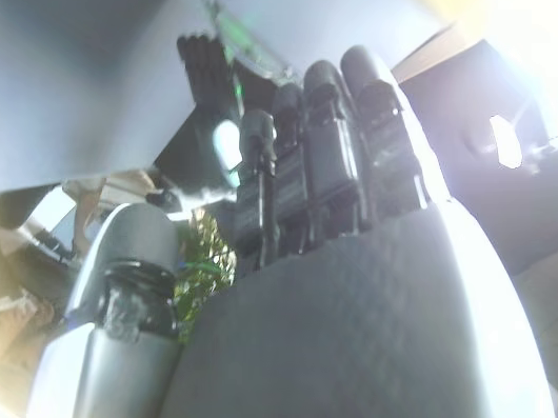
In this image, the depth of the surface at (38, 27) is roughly 30.4 cm.
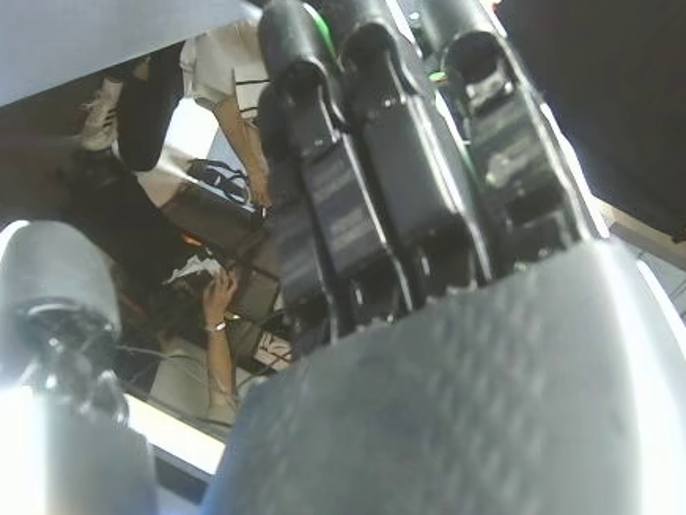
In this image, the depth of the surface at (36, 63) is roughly 45.2 cm.
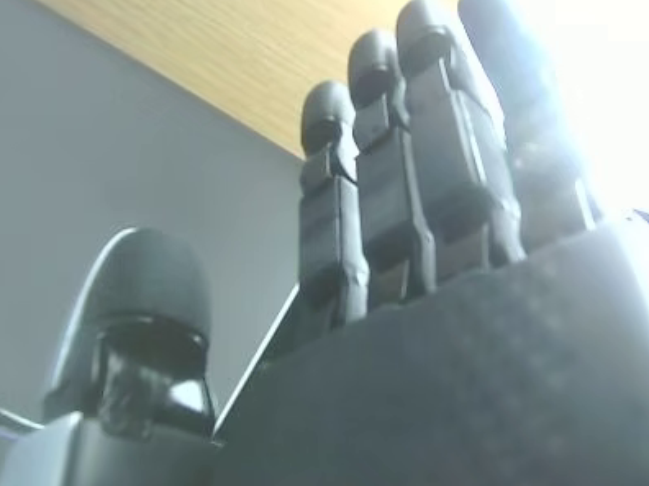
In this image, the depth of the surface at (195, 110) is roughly 25.6 cm.
